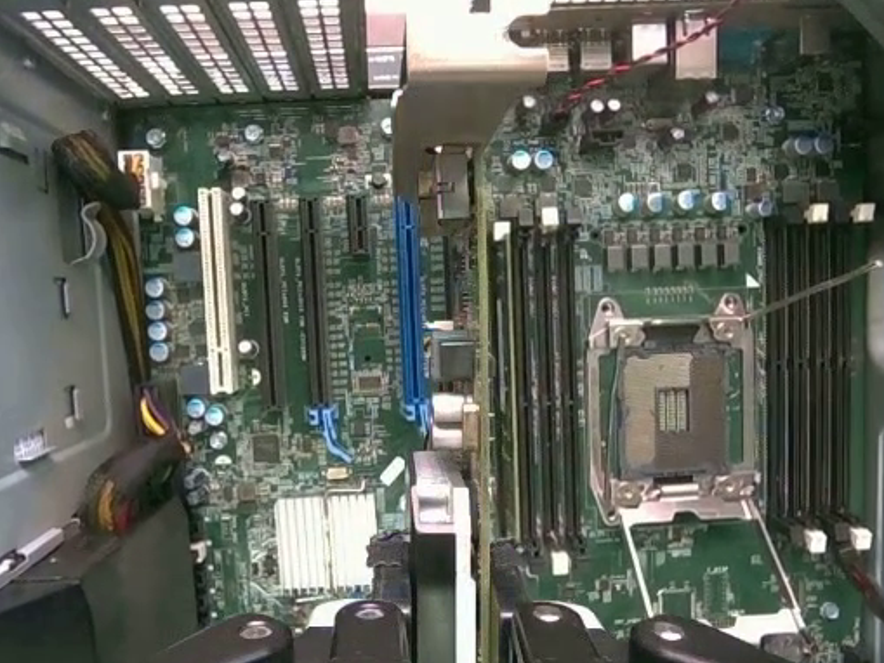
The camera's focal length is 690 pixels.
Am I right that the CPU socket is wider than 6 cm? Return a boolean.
True

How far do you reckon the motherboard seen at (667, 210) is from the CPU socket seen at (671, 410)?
8.9 cm

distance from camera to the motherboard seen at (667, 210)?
30.1 cm

